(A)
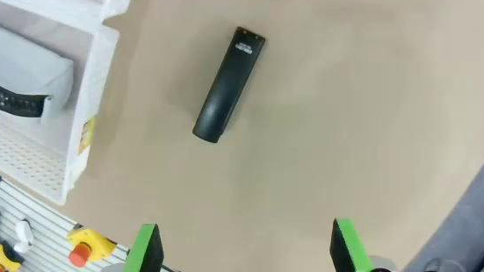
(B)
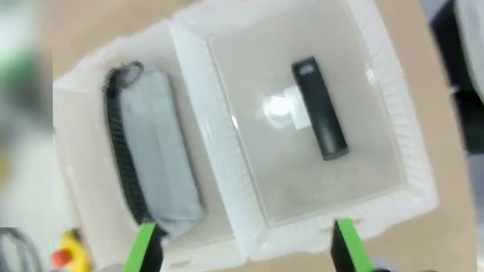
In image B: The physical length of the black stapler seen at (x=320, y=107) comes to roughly 4.4 inches.
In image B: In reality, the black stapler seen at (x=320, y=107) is 1.2 inches wide.
